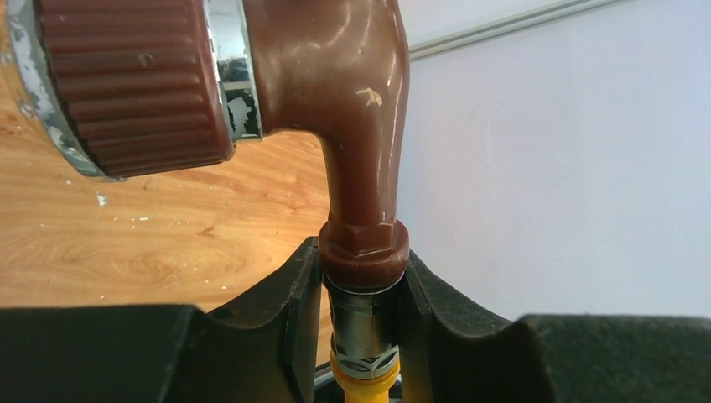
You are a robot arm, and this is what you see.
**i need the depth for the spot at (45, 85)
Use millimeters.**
Approximately 62 millimeters.

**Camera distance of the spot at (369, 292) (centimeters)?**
Approximately 11 centimeters.

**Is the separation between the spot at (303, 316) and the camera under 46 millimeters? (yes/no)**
No.

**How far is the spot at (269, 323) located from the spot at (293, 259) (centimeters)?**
Approximately 5 centimeters.

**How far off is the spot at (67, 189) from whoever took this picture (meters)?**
Approximately 0.30 meters.

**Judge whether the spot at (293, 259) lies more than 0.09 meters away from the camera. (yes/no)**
Yes.

